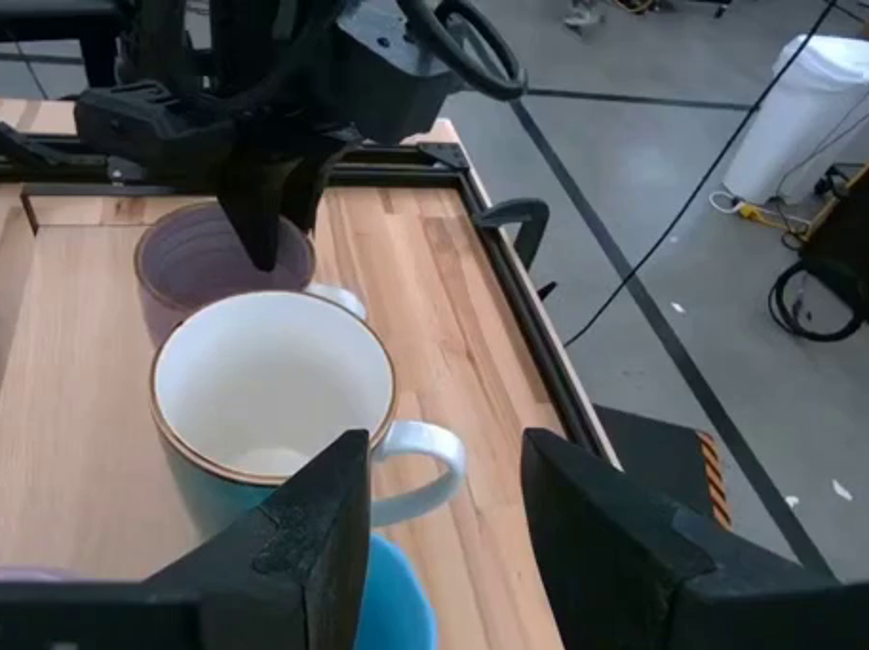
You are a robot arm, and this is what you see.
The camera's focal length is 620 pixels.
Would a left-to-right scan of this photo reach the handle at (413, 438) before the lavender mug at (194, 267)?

No.

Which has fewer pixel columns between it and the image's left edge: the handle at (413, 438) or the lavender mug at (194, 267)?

The lavender mug.

